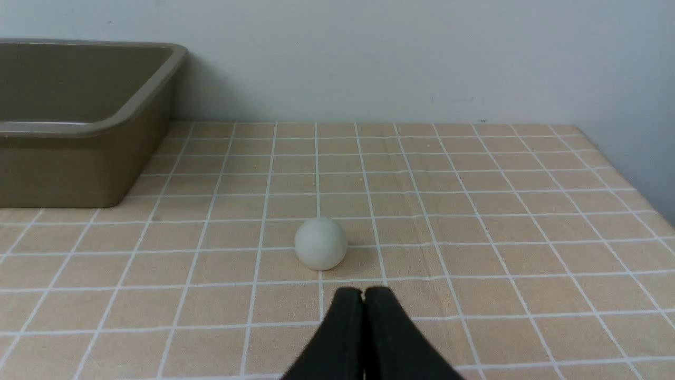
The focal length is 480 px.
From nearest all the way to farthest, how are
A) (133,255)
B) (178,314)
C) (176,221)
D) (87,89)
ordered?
(178,314), (133,255), (176,221), (87,89)

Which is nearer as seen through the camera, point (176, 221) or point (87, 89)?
point (176, 221)

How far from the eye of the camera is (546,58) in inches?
21.62

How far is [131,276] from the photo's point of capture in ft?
1.148

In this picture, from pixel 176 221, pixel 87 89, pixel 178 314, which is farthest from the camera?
pixel 87 89

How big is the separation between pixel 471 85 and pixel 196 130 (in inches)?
12.80

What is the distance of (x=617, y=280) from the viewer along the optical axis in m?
0.356

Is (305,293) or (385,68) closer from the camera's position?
(305,293)

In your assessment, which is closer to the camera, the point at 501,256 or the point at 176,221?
the point at 501,256

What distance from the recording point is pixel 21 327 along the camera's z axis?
0.309 metres

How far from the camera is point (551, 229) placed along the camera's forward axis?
40.7cm

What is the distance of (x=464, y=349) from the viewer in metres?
0.298

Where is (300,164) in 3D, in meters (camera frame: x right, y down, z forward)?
(-0.049, -0.036, 0.497)

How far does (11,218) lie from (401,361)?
1.423 ft

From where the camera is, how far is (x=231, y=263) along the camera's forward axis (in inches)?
14.29

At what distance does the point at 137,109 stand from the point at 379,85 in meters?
0.282

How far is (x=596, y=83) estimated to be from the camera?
56.8 centimetres

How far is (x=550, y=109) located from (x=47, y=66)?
574mm

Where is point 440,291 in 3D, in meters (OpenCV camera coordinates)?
(0.066, 0.066, 0.340)

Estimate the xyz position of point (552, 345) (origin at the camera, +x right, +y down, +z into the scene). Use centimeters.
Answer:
(12.9, 9.2, 30.3)

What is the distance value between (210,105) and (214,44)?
0.247 feet

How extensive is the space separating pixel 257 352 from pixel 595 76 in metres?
0.497

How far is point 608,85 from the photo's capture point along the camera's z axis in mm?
570
